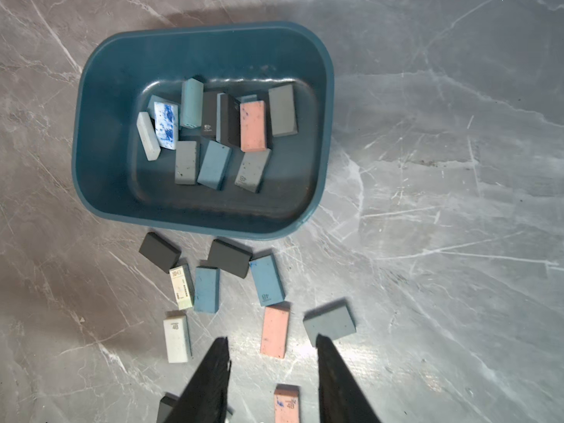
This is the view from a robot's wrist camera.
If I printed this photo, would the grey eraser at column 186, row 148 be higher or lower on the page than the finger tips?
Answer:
higher
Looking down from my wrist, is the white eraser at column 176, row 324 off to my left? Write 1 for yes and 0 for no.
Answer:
1
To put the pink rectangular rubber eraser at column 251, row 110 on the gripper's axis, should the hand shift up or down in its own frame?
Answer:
up
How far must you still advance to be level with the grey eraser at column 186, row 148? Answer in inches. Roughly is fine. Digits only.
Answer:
8
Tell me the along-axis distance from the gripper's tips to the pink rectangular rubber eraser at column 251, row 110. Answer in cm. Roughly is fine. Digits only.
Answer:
20
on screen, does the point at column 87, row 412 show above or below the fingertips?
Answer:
below
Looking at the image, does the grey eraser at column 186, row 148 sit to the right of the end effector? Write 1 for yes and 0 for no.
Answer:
0
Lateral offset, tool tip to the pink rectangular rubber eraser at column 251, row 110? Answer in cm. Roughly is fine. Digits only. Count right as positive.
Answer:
-2
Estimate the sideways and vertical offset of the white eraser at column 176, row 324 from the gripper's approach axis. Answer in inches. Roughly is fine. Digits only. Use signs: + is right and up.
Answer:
[-4, -6]
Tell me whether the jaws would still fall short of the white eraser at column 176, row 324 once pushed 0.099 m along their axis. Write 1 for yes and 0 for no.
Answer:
1
